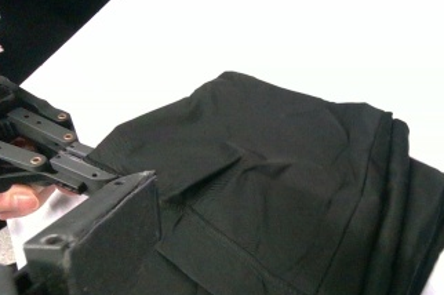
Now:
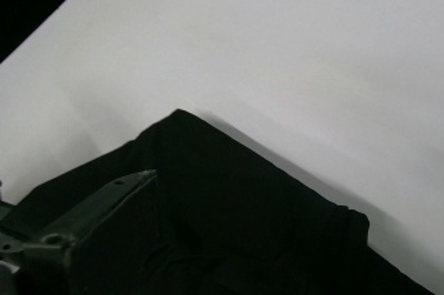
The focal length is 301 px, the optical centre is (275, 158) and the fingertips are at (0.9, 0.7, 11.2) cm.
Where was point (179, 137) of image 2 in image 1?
[232, 91]
